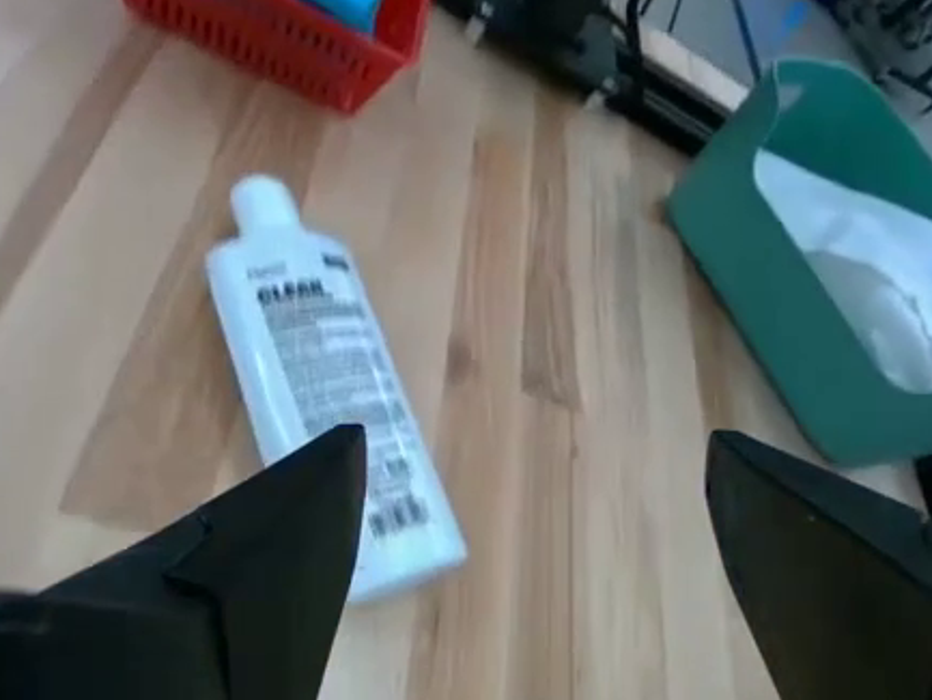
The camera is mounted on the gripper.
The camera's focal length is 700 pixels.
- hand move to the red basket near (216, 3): left 13.5 centimeters, up 8.9 centimeters, forward 27.6 centimeters
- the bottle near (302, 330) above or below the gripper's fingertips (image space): above
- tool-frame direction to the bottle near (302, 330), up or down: down
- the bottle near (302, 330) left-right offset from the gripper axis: left 7.7 centimeters
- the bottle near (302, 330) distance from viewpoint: 27.3 centimeters
